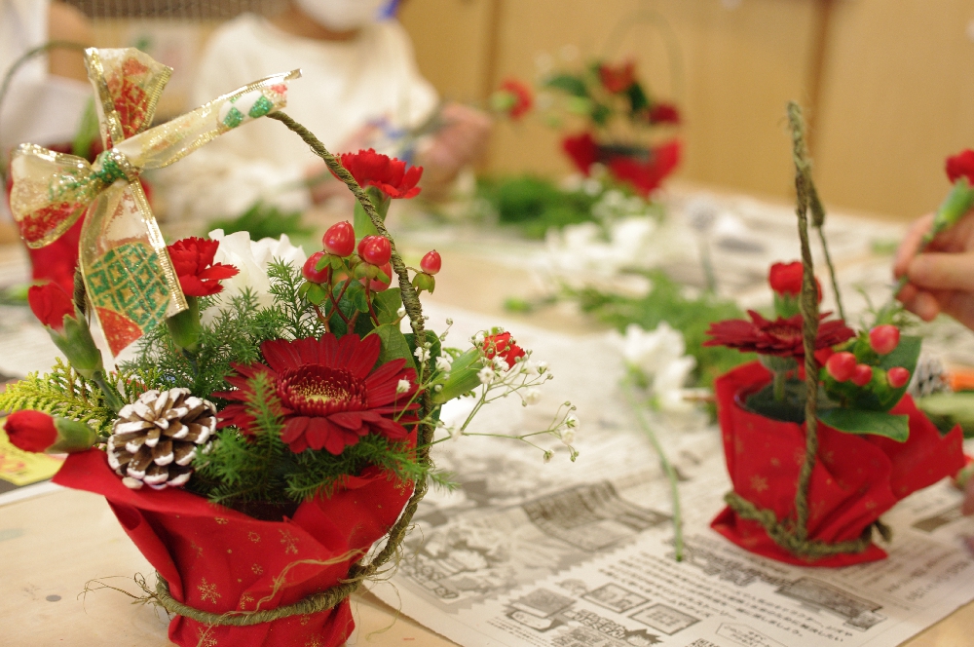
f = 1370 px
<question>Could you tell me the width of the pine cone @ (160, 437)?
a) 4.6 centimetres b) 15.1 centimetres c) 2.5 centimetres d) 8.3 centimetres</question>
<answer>a</answer>
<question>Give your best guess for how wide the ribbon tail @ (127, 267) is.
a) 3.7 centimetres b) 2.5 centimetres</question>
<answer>a</answer>
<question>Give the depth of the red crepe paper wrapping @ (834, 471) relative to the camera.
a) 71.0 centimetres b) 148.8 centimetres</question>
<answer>a</answer>
